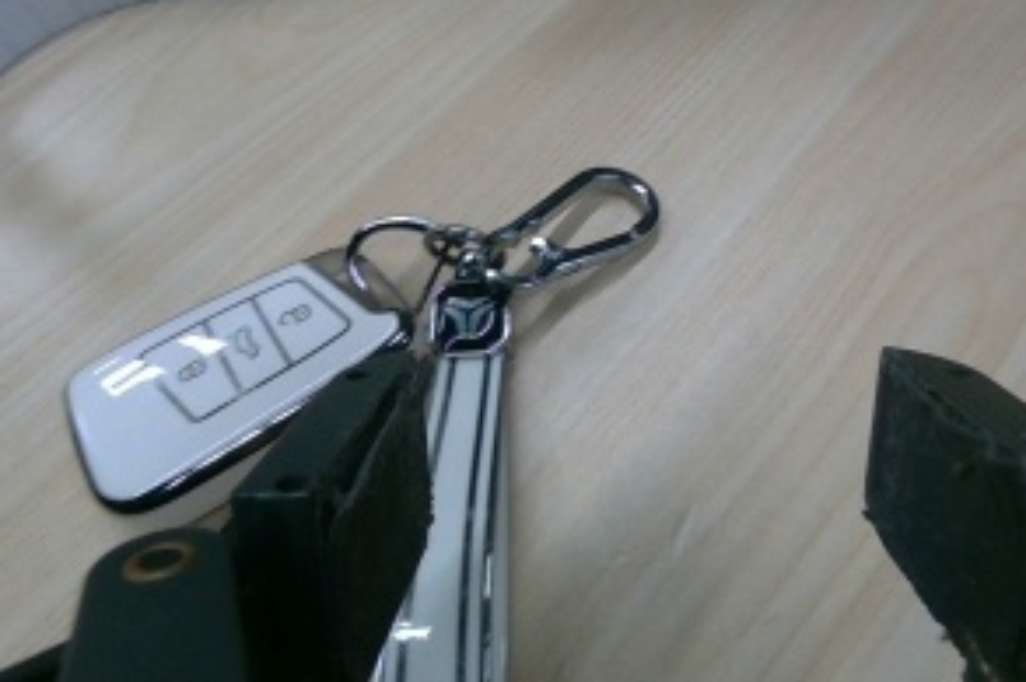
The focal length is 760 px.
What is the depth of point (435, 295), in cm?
15.6
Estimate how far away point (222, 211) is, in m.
0.182
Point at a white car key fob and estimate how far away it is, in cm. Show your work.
Location: (187, 396)
Edges: (87, 471), (381, 308)
Span in pixels = √((381 − 87)² + (471 − 308)²) = 336 px
Physical span ≈ 6.0 cm
Distance from the camera = focal length × physical span ÷ span in pixels = 760 × 6.0 ÷ 336 = 13.6 cm
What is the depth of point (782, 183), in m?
0.174
